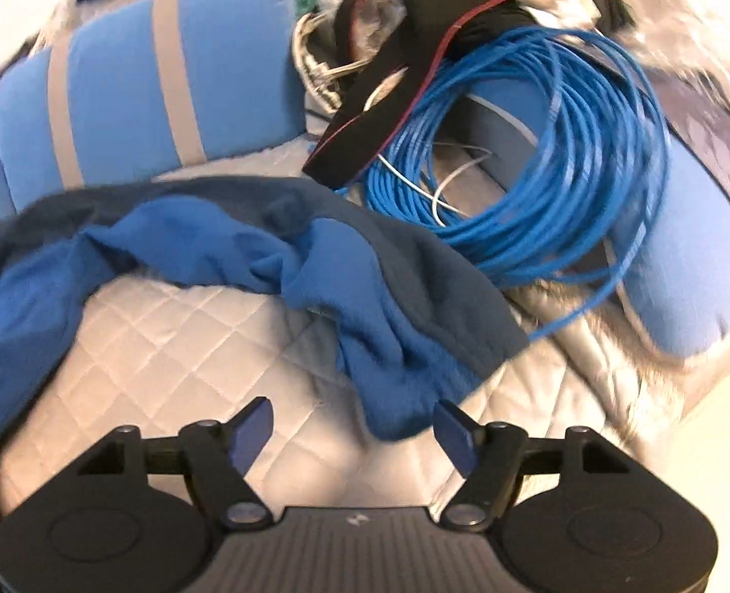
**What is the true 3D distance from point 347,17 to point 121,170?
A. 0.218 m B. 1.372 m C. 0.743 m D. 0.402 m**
D. 0.402 m

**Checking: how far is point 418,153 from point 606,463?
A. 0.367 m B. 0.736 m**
A. 0.367 m

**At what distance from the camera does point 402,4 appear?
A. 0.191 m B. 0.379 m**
B. 0.379 m

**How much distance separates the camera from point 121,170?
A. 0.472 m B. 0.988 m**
A. 0.472 m

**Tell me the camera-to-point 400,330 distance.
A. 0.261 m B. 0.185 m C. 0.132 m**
B. 0.185 m

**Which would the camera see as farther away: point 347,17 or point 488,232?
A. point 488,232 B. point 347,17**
B. point 347,17

